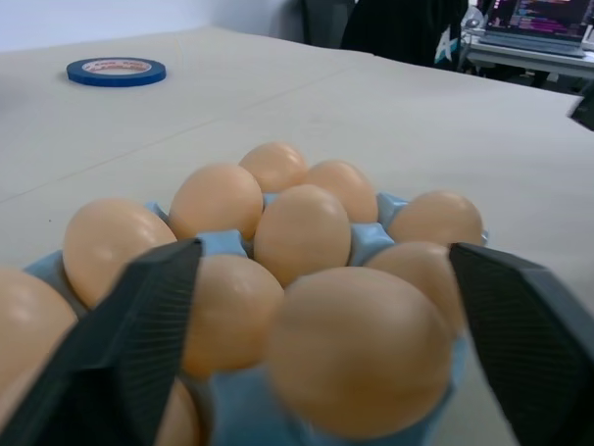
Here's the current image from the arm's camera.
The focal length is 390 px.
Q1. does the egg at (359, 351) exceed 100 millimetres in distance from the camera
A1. No.

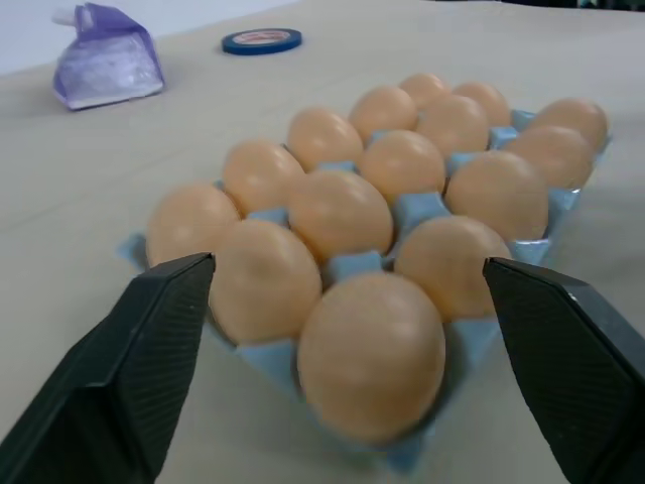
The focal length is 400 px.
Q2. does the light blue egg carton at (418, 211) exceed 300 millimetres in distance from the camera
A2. No.

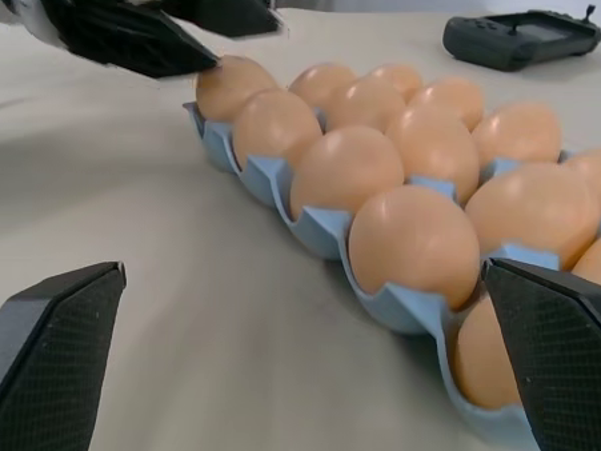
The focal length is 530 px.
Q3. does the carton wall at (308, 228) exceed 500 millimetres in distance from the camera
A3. No.

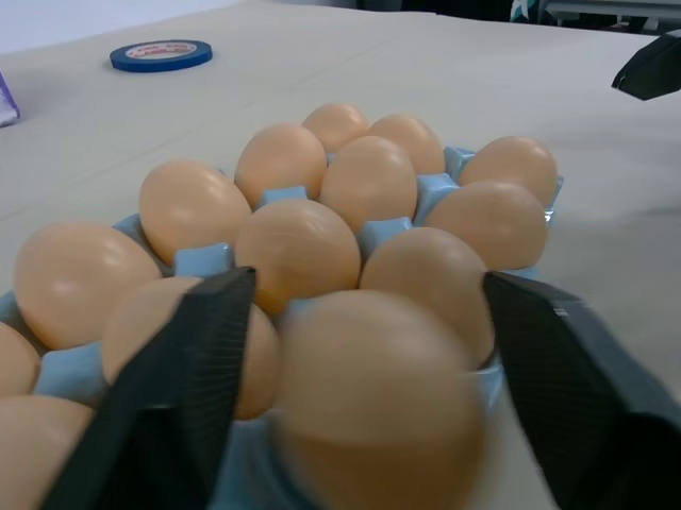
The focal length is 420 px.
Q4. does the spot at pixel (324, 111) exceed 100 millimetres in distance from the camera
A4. Yes.

